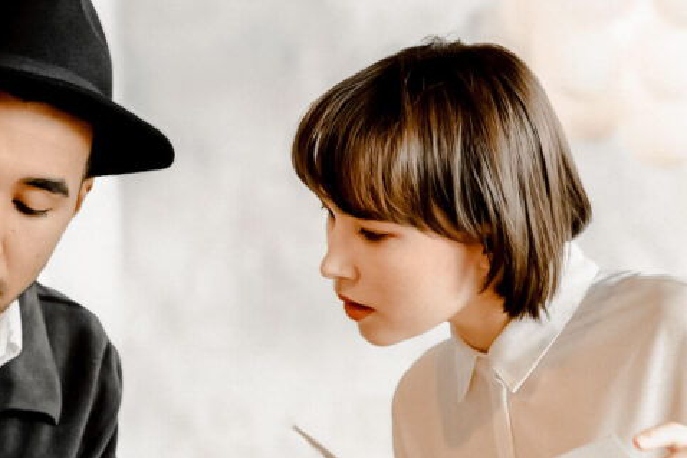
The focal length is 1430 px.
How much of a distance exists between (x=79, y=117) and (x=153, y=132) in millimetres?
91

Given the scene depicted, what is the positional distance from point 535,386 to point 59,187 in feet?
2.02

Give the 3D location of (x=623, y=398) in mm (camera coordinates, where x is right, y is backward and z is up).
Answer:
(323, -1666, -196)

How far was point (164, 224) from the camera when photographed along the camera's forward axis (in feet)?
10.7

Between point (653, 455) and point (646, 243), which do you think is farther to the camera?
point (646, 243)

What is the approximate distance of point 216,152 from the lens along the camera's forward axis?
3243mm

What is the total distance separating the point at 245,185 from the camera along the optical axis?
3242 mm

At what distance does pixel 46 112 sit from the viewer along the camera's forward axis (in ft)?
5.53

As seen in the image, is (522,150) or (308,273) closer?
(522,150)

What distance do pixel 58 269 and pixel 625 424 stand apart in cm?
186

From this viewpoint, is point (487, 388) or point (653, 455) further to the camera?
point (487, 388)

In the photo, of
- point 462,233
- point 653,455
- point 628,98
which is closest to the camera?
point 653,455

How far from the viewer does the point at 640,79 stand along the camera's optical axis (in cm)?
308

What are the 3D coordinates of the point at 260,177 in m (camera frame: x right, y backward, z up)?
(-0.19, -3.24, 0.12)

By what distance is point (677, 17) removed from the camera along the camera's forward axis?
9.91 feet

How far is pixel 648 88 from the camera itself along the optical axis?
10.1 feet

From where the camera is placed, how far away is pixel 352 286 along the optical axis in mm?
1635

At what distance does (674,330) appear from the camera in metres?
1.64

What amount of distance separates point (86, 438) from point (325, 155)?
1.80ft

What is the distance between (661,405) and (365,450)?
5.30ft

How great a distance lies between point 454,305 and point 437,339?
1538mm

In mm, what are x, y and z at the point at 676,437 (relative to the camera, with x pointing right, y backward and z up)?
(292, -1269, -183)

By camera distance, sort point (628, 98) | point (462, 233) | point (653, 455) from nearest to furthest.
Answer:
1. point (653, 455)
2. point (462, 233)
3. point (628, 98)
